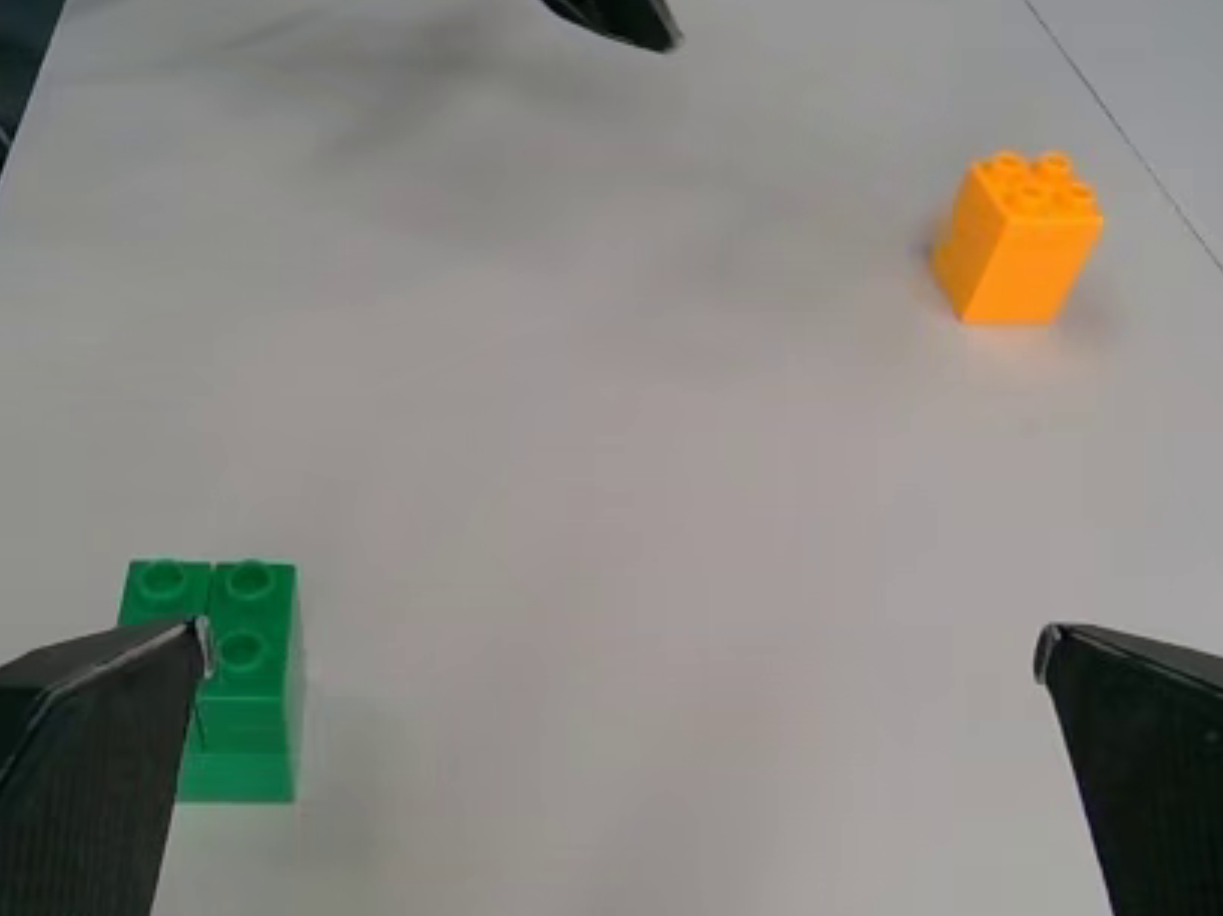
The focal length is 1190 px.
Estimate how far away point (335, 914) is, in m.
0.21
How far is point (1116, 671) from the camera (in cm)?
8.9
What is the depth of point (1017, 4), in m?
0.48
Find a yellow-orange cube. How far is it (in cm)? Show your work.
Pixel: (1011, 253)
Opposite edges: (975, 322), (1059, 153)
Apparent size = sqrt((1059 - 975)^2 + (322 - 153)^2) = 189 px
Actual size ≈ 5.2 cm
Depth = focal length * actual size / apparent size = 1190 * 5.2 / 189 = 32.7 cm
